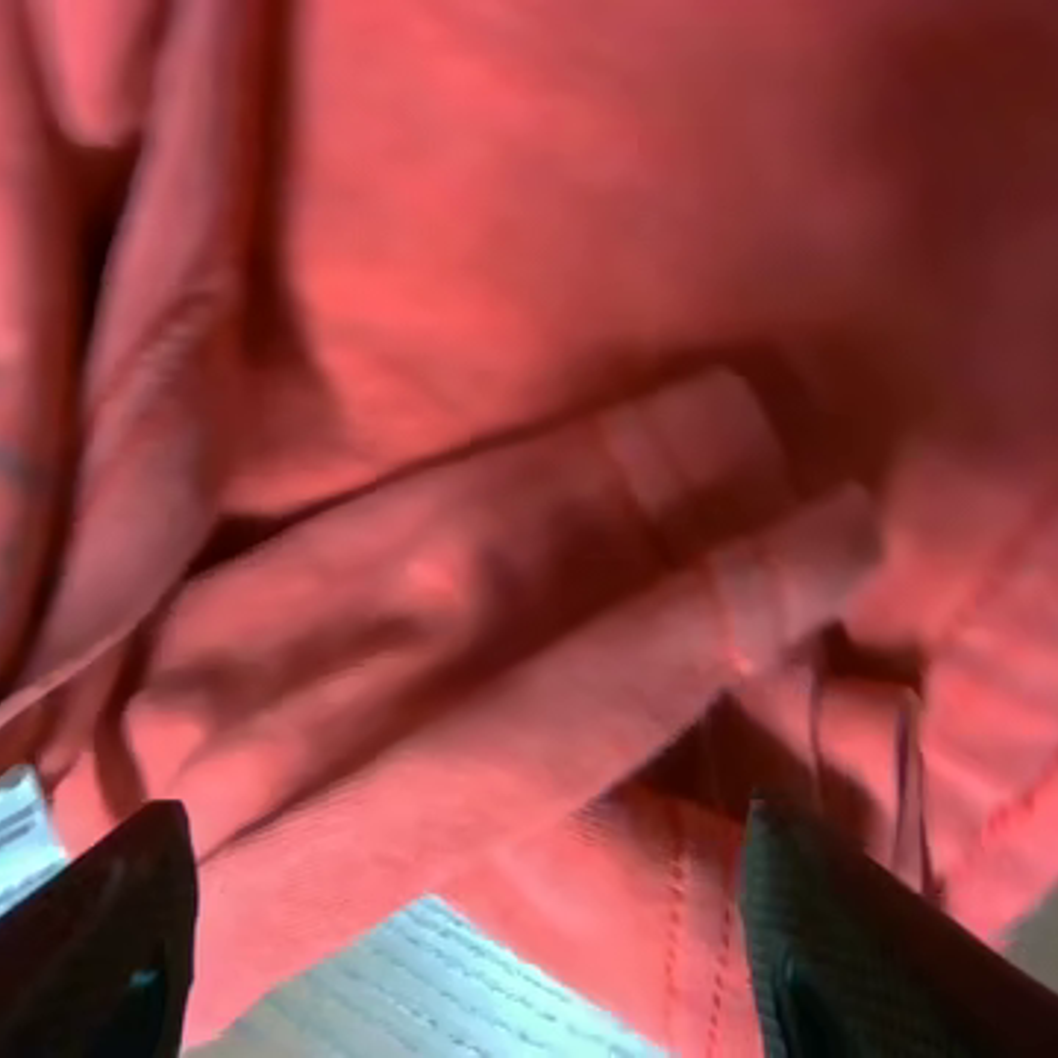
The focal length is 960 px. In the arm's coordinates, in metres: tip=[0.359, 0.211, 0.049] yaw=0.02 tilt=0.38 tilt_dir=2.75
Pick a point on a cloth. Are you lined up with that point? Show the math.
Cloth: at (315, 392)
Going straight down, the gripper lands at: (557, 711)
Offset right in the image ≈ -0.047 m
Offset up in the image ≈ 0.037 m
Image right, in the arm's axes = (cos(yaw), sin(yaw)) = (cos(0.02), sin(0.02)) = (1.000, 0.020)
Image up, in the arm's axes = (-sin(yaw), cos(yaw)) = (-0.020, 1.000)
Move = offset right · image right + offset up · image up = -0.047 · (1.000, 0.020) + 0.037 · (-0.020, 1.000) = (-0.048, 0.036) m
Goal = tip + move = (0.359, 0.211) + (-0.048, 0.036) = (0.311, 0.247) m
Length of the move = √((-0.048)² + 0.036²) = 0.060 m
Lined up (within 0.02 m)? 0.060 ≥ 0.02, so no
